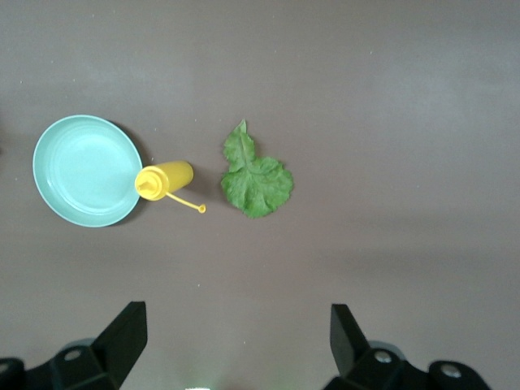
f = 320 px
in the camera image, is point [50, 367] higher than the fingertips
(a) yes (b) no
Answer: b
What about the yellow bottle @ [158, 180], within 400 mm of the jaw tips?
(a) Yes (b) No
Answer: a
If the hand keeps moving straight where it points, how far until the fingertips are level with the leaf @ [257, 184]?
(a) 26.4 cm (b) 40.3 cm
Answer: b
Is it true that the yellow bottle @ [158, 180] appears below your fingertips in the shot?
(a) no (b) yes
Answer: a
